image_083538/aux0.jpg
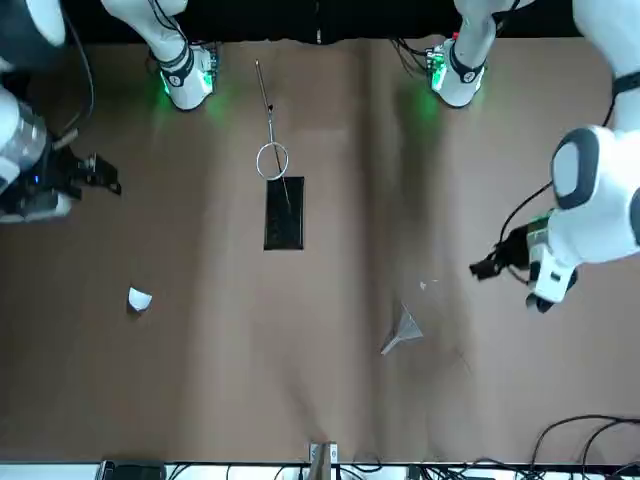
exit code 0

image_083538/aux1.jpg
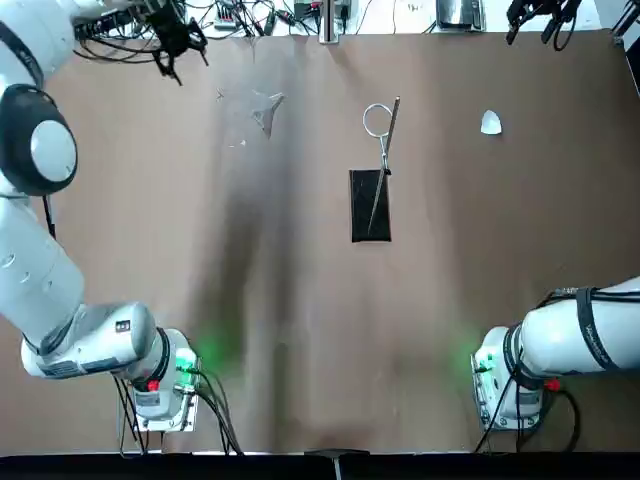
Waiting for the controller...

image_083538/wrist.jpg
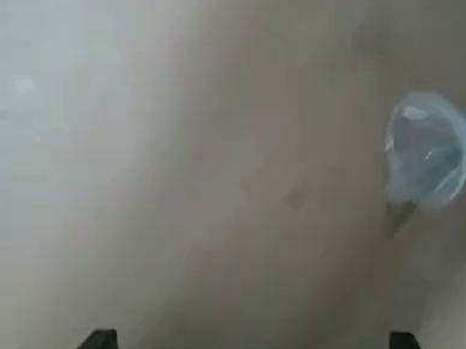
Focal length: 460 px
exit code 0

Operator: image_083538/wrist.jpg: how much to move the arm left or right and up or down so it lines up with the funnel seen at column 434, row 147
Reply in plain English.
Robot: Roughly 140 mm to the right and 55 mm up.
